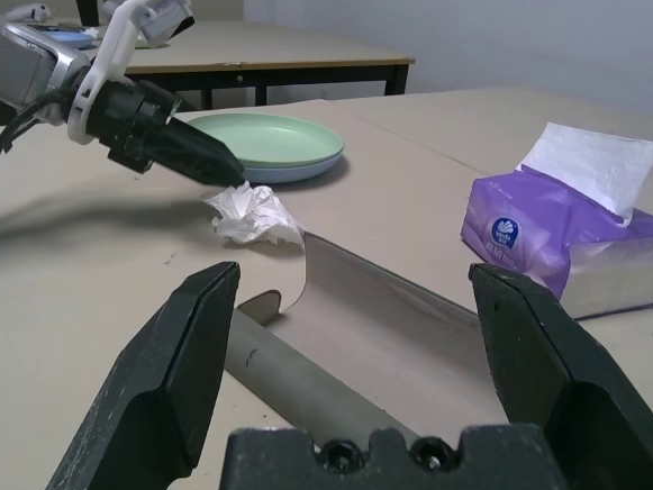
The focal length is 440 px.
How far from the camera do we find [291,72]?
131.2 centimetres

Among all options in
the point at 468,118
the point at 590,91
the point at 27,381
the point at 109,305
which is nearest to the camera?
the point at 27,381

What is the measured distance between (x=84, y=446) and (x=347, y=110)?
2.605 ft

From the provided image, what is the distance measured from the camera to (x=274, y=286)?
33.0 centimetres

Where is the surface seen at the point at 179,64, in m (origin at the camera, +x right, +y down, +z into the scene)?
(-0.379, -0.467, 1.139)

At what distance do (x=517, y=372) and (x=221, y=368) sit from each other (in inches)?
2.69

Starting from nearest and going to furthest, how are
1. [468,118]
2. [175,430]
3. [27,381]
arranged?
1. [175,430]
2. [27,381]
3. [468,118]

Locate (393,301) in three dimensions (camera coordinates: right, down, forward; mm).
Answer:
(39, 33, 264)

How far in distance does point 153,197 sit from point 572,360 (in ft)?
1.39

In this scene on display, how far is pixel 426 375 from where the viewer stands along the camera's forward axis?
26.4 cm

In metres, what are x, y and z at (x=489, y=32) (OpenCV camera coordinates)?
(0.600, -0.786, 1.659)

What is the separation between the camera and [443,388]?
0.846ft

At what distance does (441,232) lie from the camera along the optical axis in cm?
42.5

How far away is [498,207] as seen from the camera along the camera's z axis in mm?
356

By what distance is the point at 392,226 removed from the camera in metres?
0.43

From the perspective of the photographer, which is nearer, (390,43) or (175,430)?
(175,430)

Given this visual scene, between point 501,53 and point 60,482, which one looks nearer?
point 60,482

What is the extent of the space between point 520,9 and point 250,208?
1581 mm

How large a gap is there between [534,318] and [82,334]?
260mm

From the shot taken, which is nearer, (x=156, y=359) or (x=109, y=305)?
(x=156, y=359)

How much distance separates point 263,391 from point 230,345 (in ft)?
0.10

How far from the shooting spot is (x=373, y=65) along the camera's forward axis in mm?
1428

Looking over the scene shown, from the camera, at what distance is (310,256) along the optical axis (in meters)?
0.30
